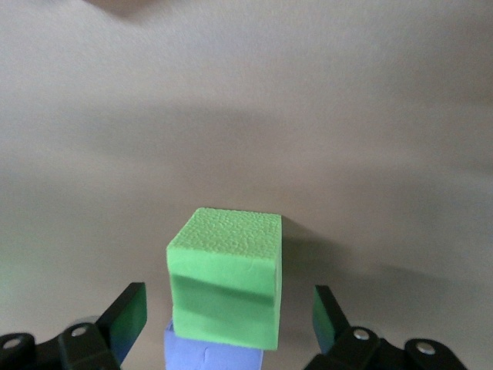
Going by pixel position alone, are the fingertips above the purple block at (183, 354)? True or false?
True
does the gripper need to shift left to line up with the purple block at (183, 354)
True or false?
True
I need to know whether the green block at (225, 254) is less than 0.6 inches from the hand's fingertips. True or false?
False
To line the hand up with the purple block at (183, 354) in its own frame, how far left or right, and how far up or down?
29 millimetres left / 39 millimetres down
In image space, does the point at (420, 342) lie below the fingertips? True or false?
True
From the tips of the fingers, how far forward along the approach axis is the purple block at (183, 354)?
12 millimetres
